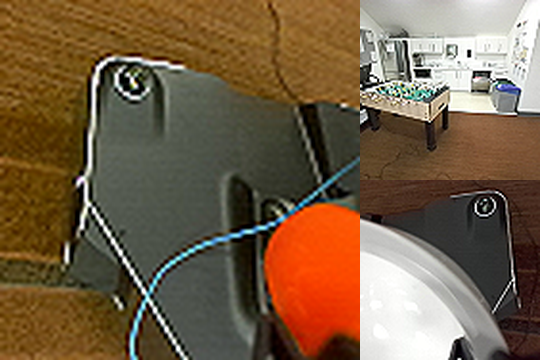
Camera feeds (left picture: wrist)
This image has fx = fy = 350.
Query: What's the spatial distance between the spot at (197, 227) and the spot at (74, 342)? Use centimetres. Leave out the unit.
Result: 32.7
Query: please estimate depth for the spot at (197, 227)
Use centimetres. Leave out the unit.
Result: 47.4
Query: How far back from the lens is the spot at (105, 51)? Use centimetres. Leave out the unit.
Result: 72.5
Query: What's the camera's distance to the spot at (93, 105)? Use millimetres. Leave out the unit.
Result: 513
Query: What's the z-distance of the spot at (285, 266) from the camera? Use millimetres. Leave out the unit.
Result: 155
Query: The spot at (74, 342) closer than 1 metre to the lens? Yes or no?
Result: Yes.
